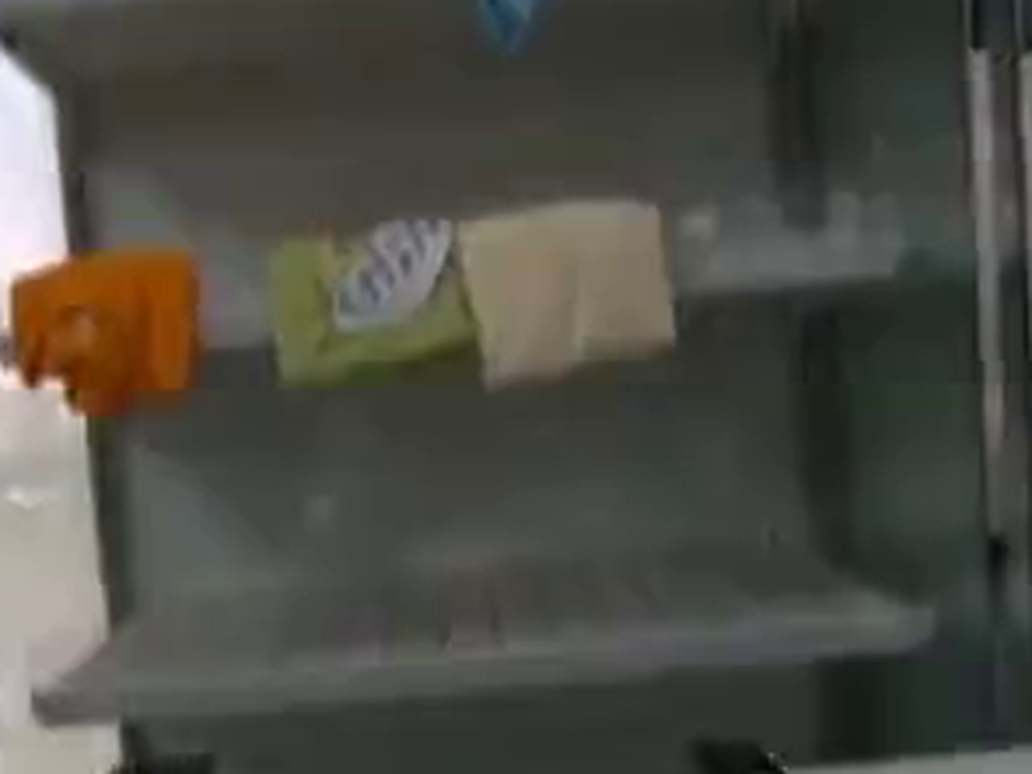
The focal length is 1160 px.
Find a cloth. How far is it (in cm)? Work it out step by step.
Position in the image: (571, 292)
Edge pixels: (473, 306), (665, 268)
Size in the image = √((665 − 473)² + (306 − 268)²) = 196 px
True size ≈ 18.6 cm
Depth = focal length × true size ÷ size in the image = 1160 × 18.6 ÷ 196 = 110.1 cm
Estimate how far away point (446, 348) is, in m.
1.105
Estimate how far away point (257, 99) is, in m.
1.478
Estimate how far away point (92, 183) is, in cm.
150.9
